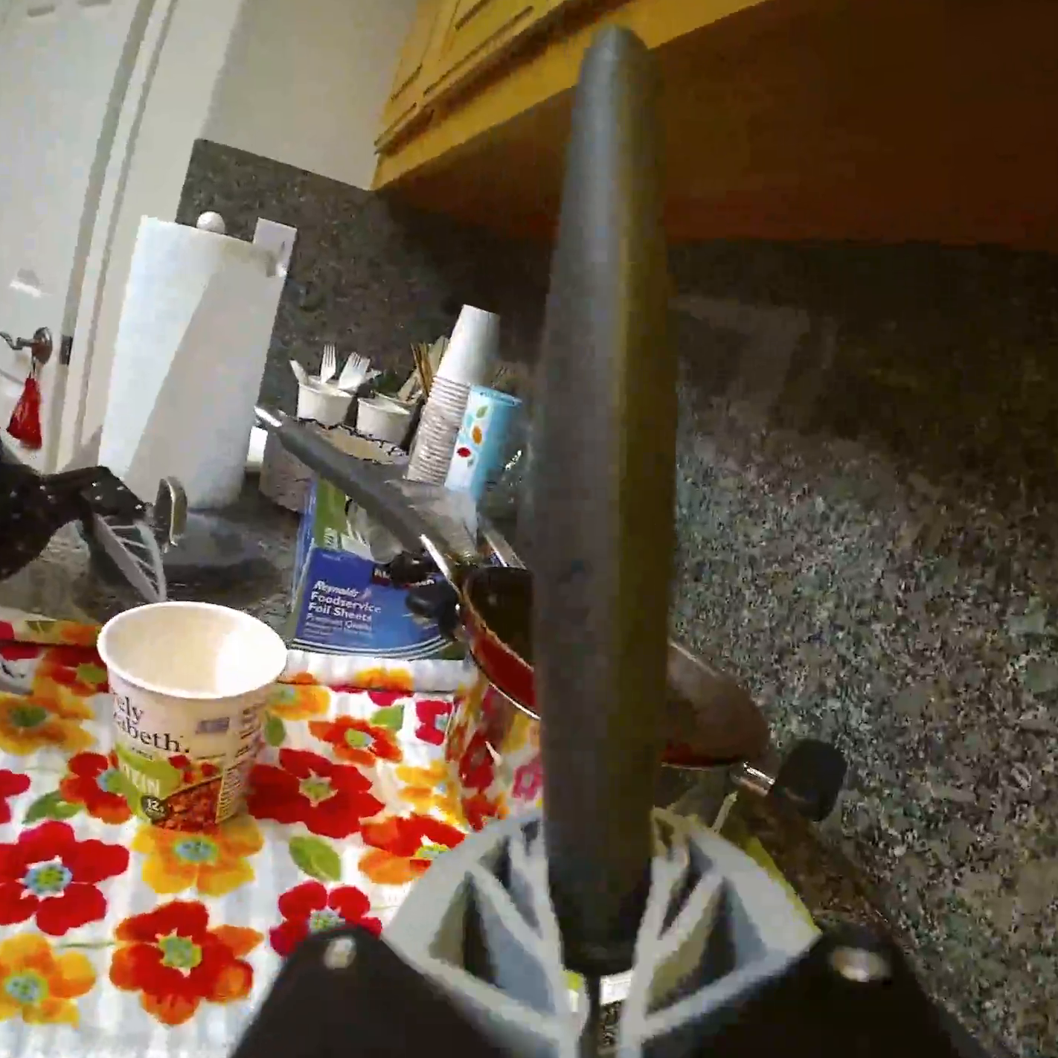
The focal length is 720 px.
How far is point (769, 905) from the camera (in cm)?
8.7
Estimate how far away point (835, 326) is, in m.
0.61
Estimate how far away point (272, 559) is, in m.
0.73
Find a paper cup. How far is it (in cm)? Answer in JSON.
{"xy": [180, 698], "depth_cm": 31.6}
